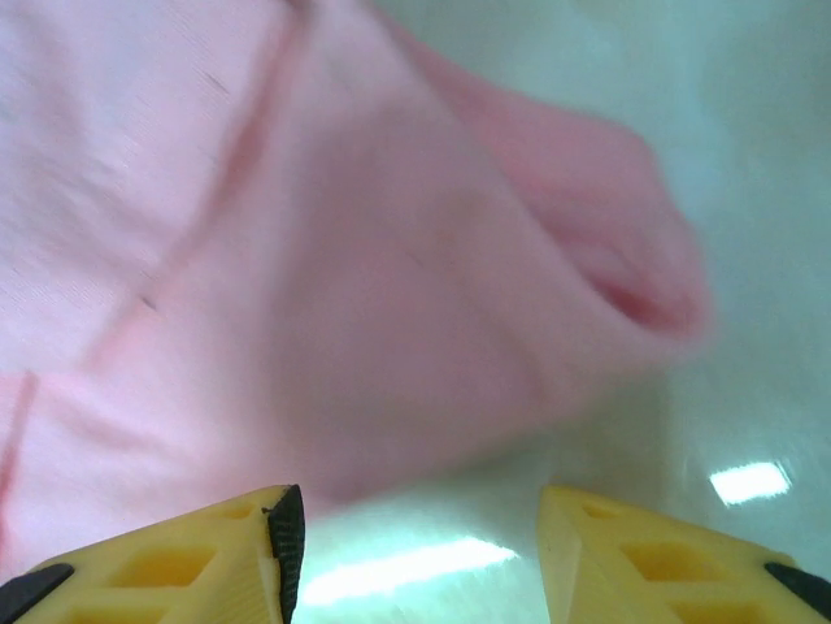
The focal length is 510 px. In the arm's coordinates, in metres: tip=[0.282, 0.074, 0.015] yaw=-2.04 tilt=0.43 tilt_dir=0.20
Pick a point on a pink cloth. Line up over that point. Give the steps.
Pink cloth: pixel (313, 259)
Going straight down, the gripper lands at: (429, 491)
Offset right in the image ~ -0.023 m
Offset up in the image ~ 0.045 m
Image right, in the arm's axes = (cos(yaw), sin(yaw)) = (cos(-2.04), sin(-2.04)) = (-0.452, -0.892)
Image up, in the arm's axes = (-sin(yaw), cos(yaw)) = (0.892, -0.452)
Move = offset right * image right + offset up * image up = -0.023 * (-0.452, -0.892) + 0.045 * (0.892, -0.452) = (0.051, 0.000) m
Target = tip + move = (0.282, 0.074) + (0.051, 0.000) = (0.333, 0.074) m
Distance to move = sqrt(0.051**2 + 0.000**2) = 0.051 m
Already lined up (within 0.02 m)? 0.051 >= 0.02, so no
